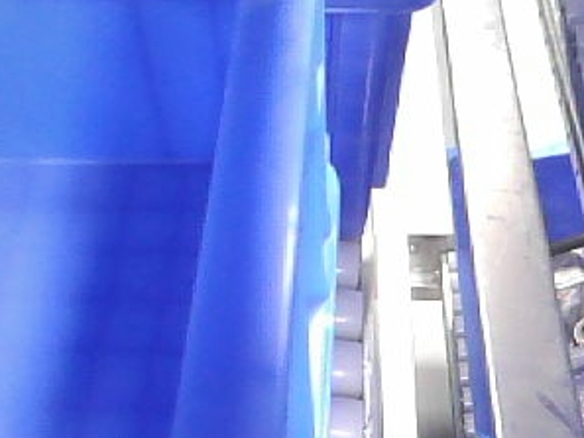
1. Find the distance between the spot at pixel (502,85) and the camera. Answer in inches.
approximately 24.2 inches
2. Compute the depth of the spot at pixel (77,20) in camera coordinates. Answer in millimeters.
approximately 320 millimeters
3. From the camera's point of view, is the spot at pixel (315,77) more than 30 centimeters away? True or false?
false
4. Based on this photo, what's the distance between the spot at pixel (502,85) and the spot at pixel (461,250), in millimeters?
approximately 134 millimeters
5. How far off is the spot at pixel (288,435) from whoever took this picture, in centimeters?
approximately 13.1 centimeters
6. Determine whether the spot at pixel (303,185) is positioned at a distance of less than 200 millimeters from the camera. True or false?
true
